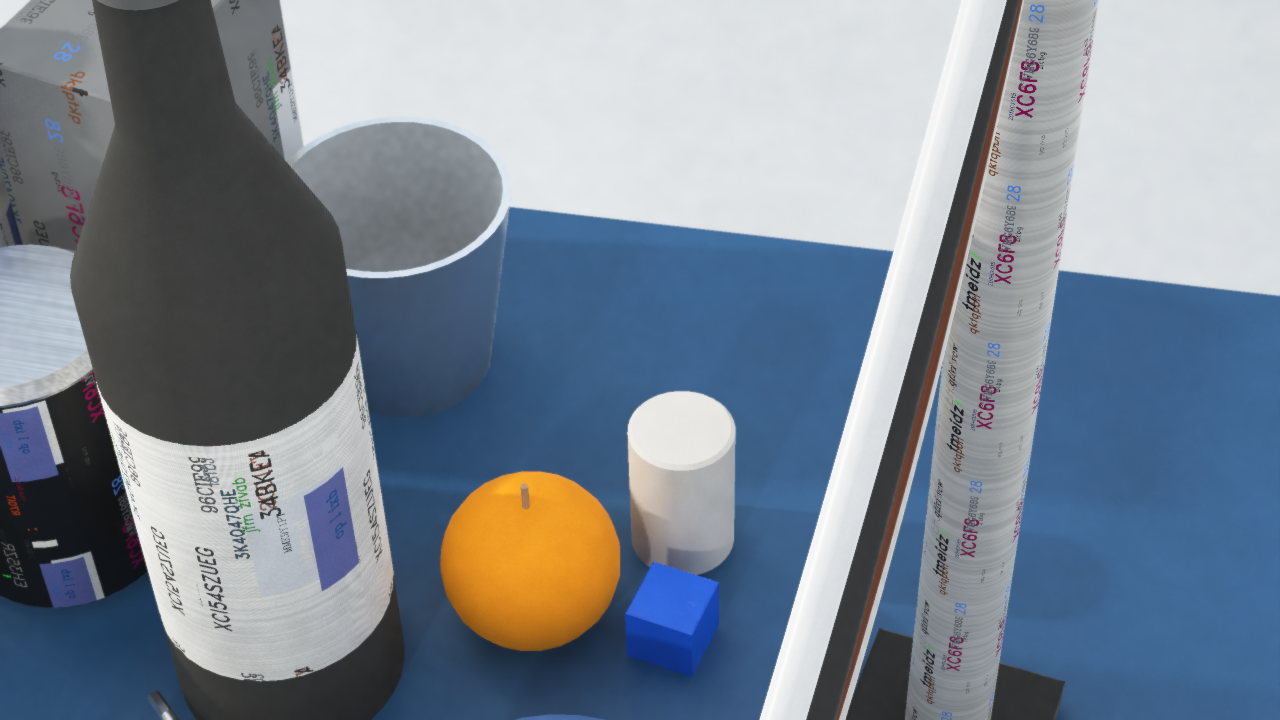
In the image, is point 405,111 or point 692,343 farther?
point 405,111

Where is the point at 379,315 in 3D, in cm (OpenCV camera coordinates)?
(-9.1, -1.6, 80.2)

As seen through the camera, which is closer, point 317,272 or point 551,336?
point 317,272

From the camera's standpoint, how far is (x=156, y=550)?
2.268ft

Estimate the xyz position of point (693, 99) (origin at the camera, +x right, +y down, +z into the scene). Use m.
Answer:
(0.055, -0.268, 2.360)

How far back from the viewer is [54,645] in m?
0.782

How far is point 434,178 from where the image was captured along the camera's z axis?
0.854 meters

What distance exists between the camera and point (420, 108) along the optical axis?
2359 mm

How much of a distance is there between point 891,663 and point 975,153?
0.319 metres

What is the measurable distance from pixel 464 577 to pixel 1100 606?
8.61 inches

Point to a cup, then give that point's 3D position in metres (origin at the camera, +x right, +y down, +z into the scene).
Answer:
(410, 222), at (-0.087, -0.052, 0.868)

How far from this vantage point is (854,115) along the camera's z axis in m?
2.336

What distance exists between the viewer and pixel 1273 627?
77.7 centimetres

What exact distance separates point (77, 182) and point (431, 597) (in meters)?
0.187

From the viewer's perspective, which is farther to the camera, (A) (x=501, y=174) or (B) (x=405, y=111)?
(B) (x=405, y=111)

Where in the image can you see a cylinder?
(682, 481)

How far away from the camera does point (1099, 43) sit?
241.0 centimetres

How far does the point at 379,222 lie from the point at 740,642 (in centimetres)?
21.8

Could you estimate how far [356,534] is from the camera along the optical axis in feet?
2.293
